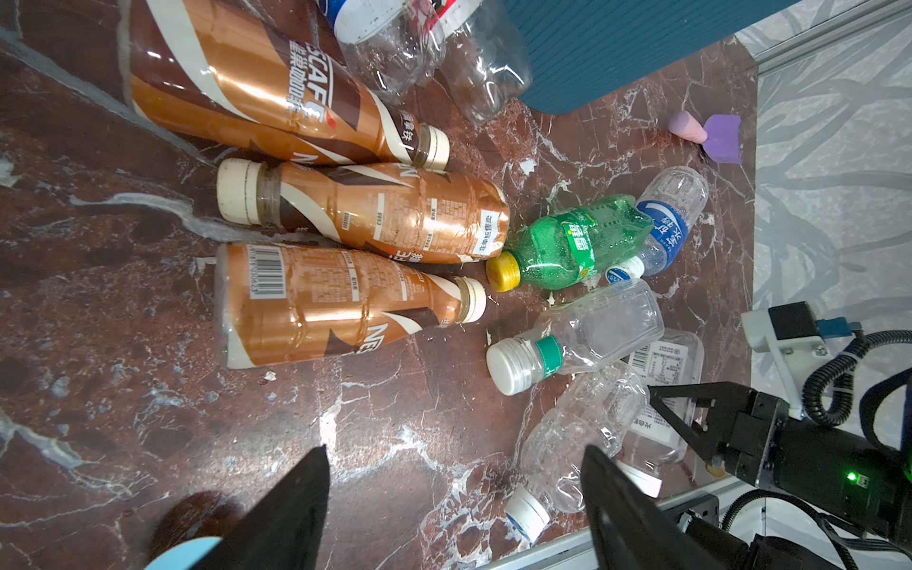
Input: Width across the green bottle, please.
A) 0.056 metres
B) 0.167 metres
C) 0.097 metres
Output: A
